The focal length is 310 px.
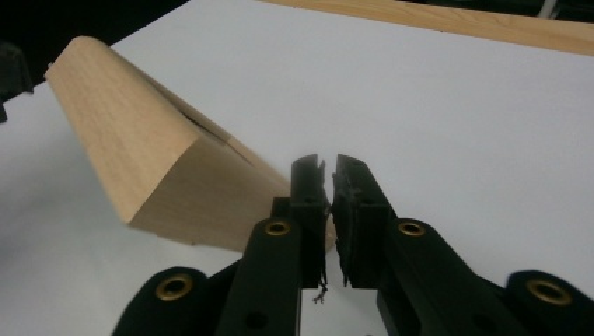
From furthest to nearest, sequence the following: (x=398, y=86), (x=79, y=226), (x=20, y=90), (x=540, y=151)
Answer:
(x=398, y=86) → (x=79, y=226) → (x=540, y=151) → (x=20, y=90)

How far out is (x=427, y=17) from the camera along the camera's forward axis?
1.230ft

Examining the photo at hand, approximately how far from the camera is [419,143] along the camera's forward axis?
22.2 centimetres

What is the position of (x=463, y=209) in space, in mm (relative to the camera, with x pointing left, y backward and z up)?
(-100, -183, -25)

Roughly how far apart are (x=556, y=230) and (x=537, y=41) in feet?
0.779

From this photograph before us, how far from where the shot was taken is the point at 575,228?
0.164m

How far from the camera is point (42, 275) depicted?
0.205 m

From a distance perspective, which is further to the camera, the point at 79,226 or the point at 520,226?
the point at 79,226

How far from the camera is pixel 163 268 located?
0.193 meters

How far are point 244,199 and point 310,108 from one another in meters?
0.191

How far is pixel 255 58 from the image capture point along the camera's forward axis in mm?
344

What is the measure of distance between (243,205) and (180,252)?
0.428 feet

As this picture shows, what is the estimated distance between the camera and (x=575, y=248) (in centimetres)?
15.8

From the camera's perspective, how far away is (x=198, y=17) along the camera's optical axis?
0.451m

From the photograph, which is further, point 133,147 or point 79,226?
point 79,226

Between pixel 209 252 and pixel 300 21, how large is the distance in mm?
311

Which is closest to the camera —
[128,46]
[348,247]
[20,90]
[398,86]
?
[348,247]

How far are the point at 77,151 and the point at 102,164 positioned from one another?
0.245 metres

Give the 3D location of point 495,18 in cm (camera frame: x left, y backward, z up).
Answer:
(-22.7, -34.5, 17.0)

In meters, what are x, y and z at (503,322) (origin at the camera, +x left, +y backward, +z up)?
(-0.031, -0.045, -0.023)

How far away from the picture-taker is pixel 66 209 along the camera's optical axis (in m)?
0.241

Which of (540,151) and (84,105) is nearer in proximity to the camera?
(84,105)

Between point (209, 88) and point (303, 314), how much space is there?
0.245 metres
